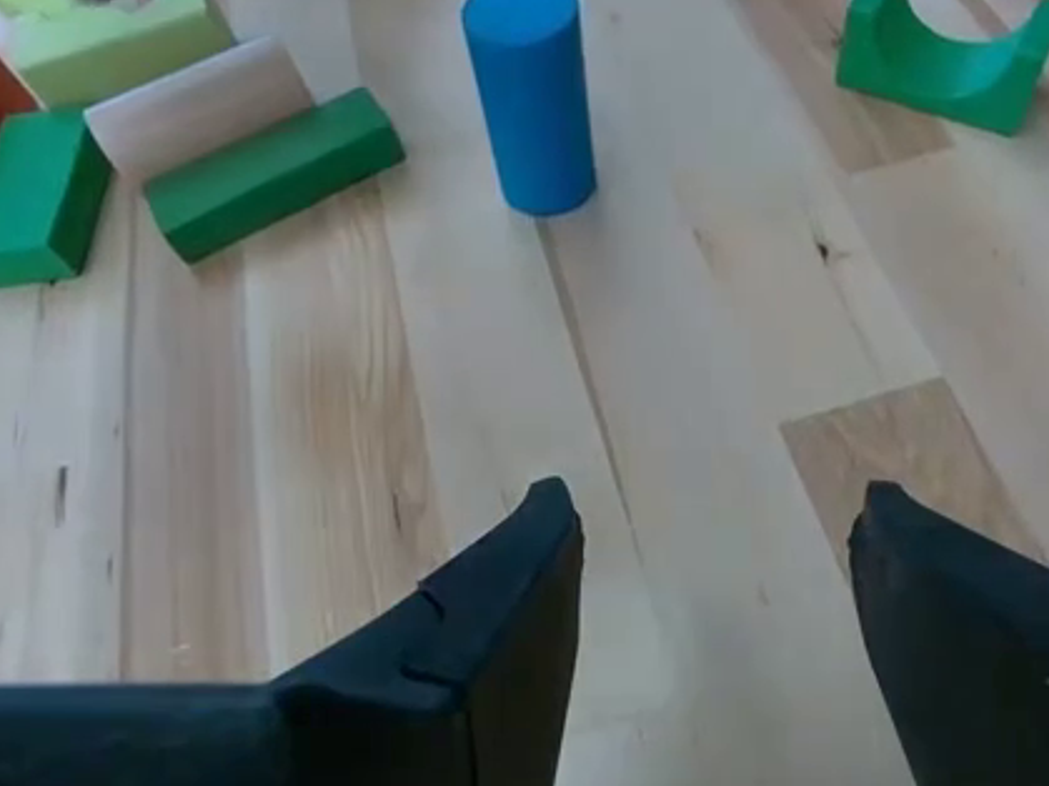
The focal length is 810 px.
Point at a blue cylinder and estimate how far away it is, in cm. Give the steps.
Location: (521, 11)
Edge pixels: (481, 100), (583, 89)
Size in the image = √((583 − 481)² + (100 − 89)²) = 103 px
Real size ≈ 2.7 cm
Depth = focal length × real size / size in the image = 810 × 2.7 / 103 = 21.2 cm
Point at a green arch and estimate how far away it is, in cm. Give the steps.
Location: (957, 78)
Edge pixels: (850, 13), (1039, 69)
Size in the image = √((1039 − 850)² + (69 − 13)²) = 197 px
Real size ≈ 5.8 cm
Depth = focal length × real size / size in the image = 810 × 5.8 / 197 = 23.8 cm
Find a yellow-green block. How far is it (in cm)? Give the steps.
Location: (93, 51)
Edge pixels: (19, 71), (219, 13)
Size in the image = √((219 − 19)² + (71 − 13)²) = 208 px
Real size ≈ 6.3 cm
Depth = focal length × real size / size in the image = 810 × 6.3 / 208 = 24.5 cm
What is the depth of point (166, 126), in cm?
24.7
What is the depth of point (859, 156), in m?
0.252
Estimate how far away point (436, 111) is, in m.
0.272
